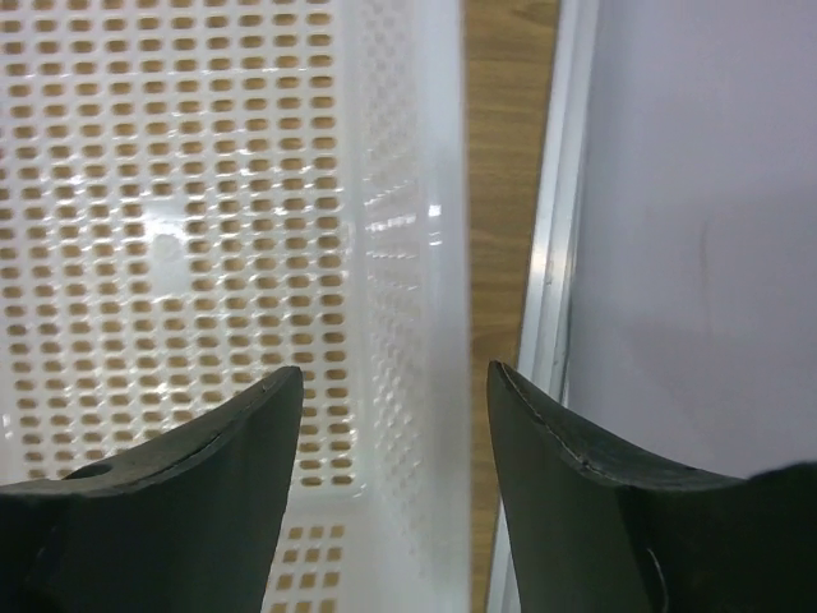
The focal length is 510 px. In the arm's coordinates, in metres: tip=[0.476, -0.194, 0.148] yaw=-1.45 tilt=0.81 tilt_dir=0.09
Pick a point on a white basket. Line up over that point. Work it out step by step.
White basket: pixel (234, 194)
Spot straight below the gripper: (395, 333)
Gap right in the image ≈ -0.081 m
Gap up in the image ≈ 0.072 m
Image right, in the arm's axes = (cos(yaw), sin(yaw)) = (cos(-1.45), sin(-1.45)) = (0.121, -0.993)
Image up, in the arm's axes = (-sin(yaw), cos(yaw)) = (0.993, 0.121)
Move = gap right * image right + gap up * image up = -0.081 * (0.121, -0.993) + 0.072 * (0.993, 0.121) = (0.062, 0.089) m
New position = tip + move = (0.476, -0.194) + (0.062, 0.089) = (0.538, -0.105) m
Distance to move = sqrt(0.062^2 + 0.089^2) = 0.108 m
Lined up before the move (within 0.02 m)? 0.108 >= 0.02, so no
